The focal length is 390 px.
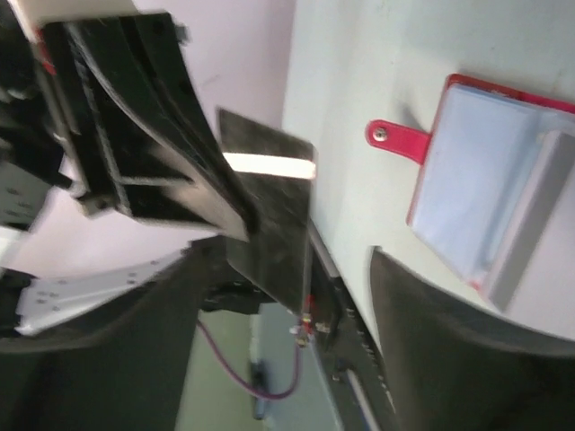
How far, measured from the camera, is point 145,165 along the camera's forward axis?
0.654 ft

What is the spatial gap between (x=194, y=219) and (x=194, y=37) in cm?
50.0

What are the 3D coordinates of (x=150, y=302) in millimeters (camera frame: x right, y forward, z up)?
(-33, 92, -21)

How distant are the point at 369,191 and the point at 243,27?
0.401 meters

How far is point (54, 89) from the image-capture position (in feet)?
0.606

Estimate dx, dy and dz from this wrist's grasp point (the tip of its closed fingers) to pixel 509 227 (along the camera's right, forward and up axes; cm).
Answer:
(10.4, 2.9, 1.1)

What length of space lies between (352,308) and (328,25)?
1.023ft

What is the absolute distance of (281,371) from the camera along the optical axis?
653 mm

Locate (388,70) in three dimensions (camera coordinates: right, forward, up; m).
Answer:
(0.081, 0.307, 0.116)

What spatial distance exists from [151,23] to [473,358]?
19.8 centimetres

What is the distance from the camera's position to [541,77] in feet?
0.572

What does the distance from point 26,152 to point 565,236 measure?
313 mm

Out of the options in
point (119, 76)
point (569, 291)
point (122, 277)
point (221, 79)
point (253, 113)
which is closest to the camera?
point (569, 291)

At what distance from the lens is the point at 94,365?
2.48 inches

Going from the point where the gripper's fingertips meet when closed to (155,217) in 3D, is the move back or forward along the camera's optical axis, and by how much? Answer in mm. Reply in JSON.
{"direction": "forward", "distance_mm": 52}

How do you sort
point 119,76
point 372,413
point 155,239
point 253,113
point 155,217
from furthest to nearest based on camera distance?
1. point 155,239
2. point 253,113
3. point 372,413
4. point 155,217
5. point 119,76

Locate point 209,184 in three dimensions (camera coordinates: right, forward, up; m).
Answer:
(-0.035, 0.172, 0.014)

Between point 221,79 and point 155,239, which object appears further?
point 155,239

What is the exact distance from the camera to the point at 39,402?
0.053 metres

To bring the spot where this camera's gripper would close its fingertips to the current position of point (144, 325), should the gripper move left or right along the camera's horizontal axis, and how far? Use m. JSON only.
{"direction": "left", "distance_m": 0.031}

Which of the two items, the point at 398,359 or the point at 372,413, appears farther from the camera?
the point at 372,413

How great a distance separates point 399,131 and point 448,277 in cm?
10.5

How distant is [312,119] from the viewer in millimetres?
495

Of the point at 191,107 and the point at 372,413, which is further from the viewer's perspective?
the point at 372,413

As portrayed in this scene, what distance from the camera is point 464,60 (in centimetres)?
22.2

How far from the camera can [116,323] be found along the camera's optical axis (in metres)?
0.078

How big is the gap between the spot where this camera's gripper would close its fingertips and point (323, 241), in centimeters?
32.1
